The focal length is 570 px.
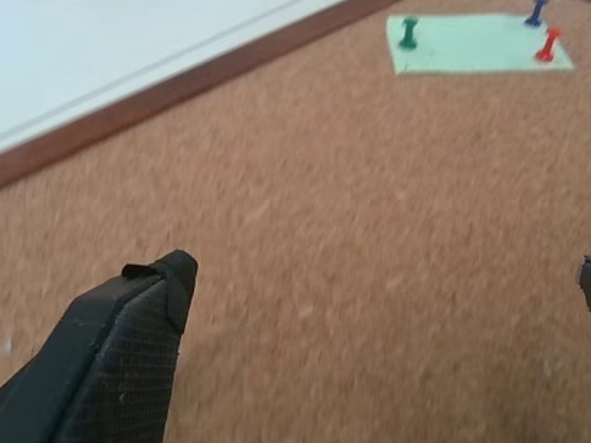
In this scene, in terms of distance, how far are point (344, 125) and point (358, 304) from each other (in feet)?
0.267

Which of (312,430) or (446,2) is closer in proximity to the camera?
(312,430)

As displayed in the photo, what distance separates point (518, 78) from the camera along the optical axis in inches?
8.84

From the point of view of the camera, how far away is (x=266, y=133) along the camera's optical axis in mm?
208

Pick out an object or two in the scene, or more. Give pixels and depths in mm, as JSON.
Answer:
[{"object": "green pushpin", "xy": [409, 32], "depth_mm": 239}]

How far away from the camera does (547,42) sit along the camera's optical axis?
0.233 m

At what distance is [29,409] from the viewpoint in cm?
6.3

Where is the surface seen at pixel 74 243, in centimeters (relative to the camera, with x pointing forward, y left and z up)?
(17.3, 6.5, -0.7)

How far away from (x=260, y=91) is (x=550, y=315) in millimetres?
140

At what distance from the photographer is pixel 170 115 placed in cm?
21.9

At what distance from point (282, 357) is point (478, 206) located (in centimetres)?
7.8

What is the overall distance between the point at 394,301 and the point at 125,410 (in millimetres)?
88

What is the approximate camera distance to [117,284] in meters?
0.094

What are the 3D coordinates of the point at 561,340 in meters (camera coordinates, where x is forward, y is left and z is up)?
(0.137, -0.067, -0.030)

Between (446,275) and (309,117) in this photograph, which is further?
(309,117)

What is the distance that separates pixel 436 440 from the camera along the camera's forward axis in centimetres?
12.2

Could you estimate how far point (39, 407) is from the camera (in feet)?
0.205

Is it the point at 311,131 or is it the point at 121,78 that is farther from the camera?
the point at 121,78
